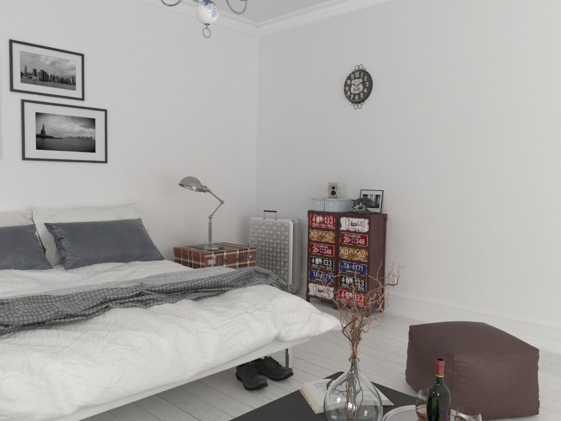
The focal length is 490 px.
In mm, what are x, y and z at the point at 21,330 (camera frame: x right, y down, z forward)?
(-1190, 552, 2229)

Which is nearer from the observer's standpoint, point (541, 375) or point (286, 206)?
point (541, 375)

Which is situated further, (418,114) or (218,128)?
(218,128)

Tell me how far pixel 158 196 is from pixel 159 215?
0.62ft

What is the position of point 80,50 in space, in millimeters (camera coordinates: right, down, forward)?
(-1740, -1392, 4221)

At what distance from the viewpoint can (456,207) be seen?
410cm

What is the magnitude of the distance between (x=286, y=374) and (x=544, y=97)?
2.73 m

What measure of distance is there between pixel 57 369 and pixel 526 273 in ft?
10.9

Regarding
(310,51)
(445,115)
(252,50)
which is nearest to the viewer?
(445,115)

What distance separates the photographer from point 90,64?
429 cm

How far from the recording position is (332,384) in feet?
5.79

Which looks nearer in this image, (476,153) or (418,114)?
(476,153)

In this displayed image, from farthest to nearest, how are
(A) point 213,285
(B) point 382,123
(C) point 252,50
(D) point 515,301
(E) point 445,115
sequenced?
(C) point 252,50 → (B) point 382,123 → (E) point 445,115 → (D) point 515,301 → (A) point 213,285

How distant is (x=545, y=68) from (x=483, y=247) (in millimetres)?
1432

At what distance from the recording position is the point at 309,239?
16.0ft

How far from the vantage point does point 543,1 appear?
11.8 feet

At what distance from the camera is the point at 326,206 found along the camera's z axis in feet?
15.5

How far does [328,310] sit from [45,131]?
296cm

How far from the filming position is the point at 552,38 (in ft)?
11.7

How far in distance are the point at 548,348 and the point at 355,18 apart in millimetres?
3350

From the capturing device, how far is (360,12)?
4.70m

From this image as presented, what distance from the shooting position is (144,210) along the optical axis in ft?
15.6

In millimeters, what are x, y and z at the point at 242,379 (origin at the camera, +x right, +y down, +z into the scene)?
(-229, 1015, 2918)
